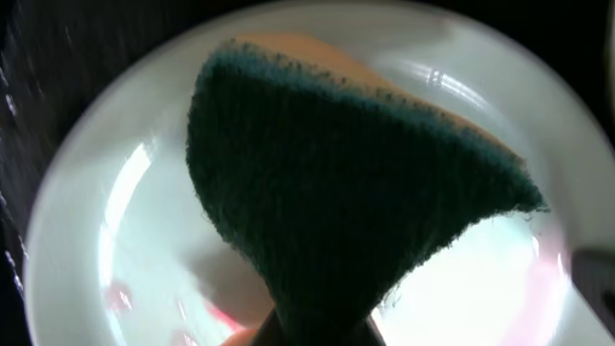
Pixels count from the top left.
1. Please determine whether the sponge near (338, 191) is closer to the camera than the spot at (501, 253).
Yes
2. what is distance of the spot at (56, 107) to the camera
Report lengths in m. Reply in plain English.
Roughly 0.119 m from the viewpoint.
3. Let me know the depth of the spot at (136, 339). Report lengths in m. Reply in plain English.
Roughly 0.134 m.
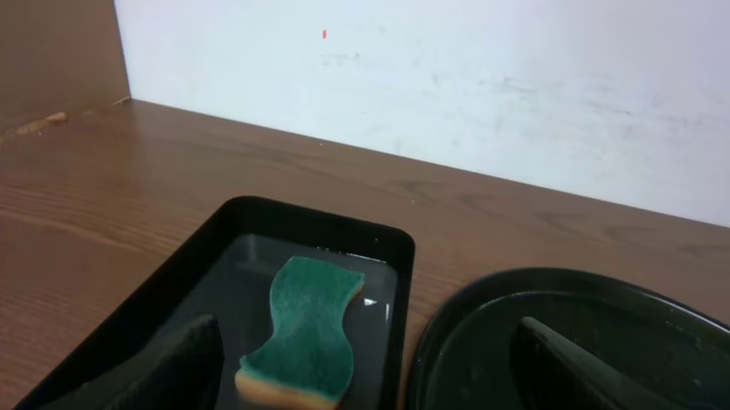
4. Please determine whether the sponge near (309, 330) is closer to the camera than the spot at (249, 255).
Yes
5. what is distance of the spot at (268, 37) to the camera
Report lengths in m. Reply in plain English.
Roughly 0.560 m from the viewpoint.
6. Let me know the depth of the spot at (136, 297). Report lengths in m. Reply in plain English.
Roughly 0.260 m.
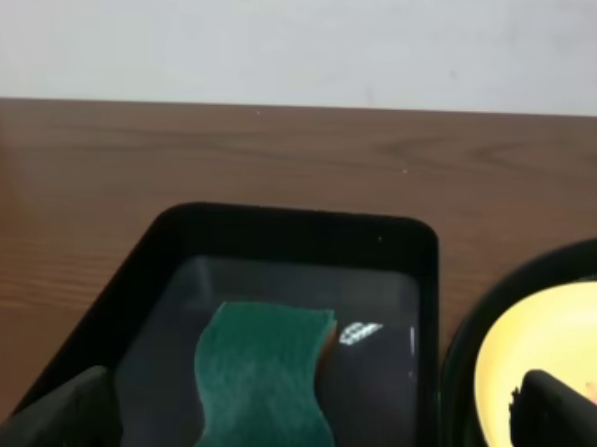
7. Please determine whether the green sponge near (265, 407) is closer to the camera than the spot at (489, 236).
Yes
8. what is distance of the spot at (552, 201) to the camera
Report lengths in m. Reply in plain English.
Roughly 0.434 m from the viewpoint.
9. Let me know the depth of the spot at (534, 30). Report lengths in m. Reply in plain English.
Roughly 0.522 m.
